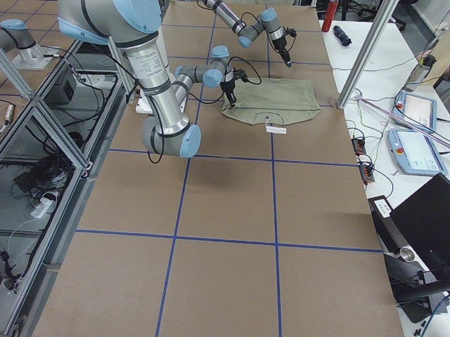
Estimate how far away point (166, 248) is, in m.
0.997
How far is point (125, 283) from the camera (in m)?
0.923
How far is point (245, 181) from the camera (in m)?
1.166
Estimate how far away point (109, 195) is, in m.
1.123
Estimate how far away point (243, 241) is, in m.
1.008
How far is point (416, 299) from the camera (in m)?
0.949
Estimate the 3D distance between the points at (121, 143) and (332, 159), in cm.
102.8
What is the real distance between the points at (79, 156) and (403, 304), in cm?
217.3
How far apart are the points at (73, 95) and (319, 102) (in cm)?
230.9
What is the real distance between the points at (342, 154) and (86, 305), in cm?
122.6
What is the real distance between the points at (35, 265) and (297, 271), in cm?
164.0
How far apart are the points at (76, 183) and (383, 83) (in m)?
2.342
